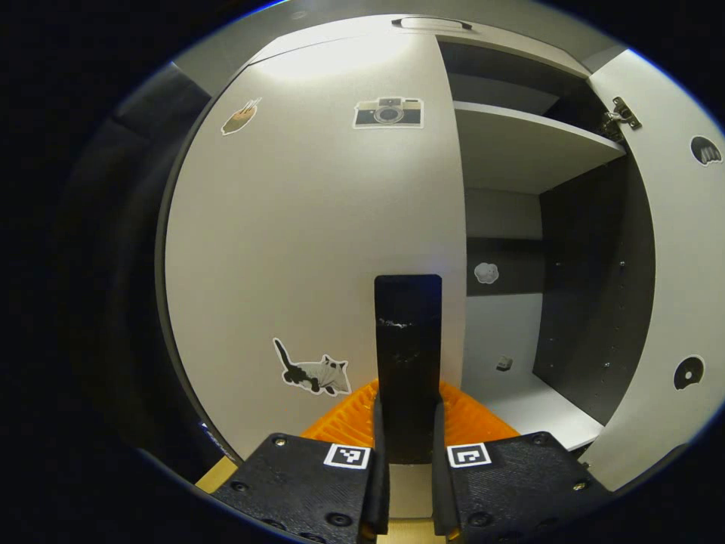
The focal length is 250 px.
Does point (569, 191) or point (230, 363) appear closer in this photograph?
point (230, 363)

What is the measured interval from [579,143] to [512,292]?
0.342m

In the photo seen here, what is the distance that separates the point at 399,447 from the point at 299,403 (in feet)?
0.283

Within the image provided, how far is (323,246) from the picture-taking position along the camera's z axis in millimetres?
147

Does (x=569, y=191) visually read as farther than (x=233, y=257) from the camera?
Yes

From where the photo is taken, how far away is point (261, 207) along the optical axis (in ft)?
0.508

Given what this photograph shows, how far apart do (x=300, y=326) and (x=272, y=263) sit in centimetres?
5.1

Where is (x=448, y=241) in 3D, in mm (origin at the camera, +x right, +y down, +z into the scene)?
(50, -21, 134)

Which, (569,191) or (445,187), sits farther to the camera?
(569,191)

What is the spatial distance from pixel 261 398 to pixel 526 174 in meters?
0.474

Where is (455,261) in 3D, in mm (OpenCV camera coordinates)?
(54, -7, 133)

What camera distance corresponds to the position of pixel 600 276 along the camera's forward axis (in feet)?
0.704

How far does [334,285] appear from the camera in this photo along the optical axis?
5.78 inches

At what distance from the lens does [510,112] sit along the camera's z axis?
0.158 m

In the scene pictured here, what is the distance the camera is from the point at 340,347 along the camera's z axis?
148 mm

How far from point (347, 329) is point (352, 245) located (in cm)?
5.9

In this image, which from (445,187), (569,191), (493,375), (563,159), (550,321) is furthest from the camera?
(493,375)

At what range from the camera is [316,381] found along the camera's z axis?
0.153 metres

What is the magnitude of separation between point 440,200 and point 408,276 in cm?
6.4

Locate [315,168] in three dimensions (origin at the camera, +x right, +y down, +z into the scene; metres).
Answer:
(-0.034, -0.078, 0.148)

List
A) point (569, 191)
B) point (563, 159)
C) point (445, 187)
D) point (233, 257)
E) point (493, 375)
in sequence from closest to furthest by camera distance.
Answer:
point (445, 187) → point (233, 257) → point (563, 159) → point (569, 191) → point (493, 375)

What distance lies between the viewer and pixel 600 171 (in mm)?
184

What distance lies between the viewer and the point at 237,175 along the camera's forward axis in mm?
159
